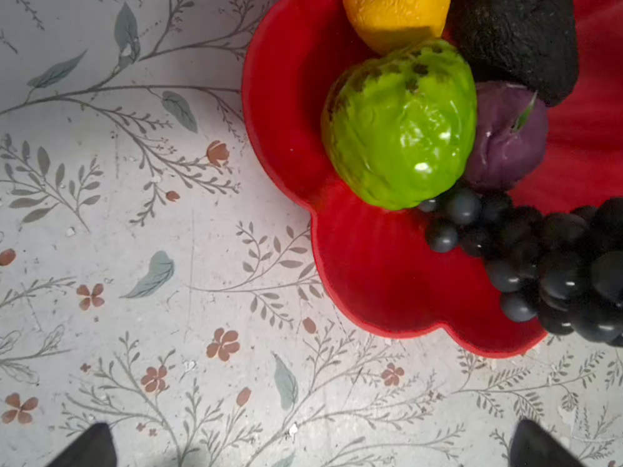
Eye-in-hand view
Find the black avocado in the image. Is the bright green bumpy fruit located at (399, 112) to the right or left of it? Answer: left
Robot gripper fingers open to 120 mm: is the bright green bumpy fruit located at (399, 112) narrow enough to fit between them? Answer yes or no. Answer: yes
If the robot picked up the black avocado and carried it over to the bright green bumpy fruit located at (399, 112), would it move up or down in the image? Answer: down
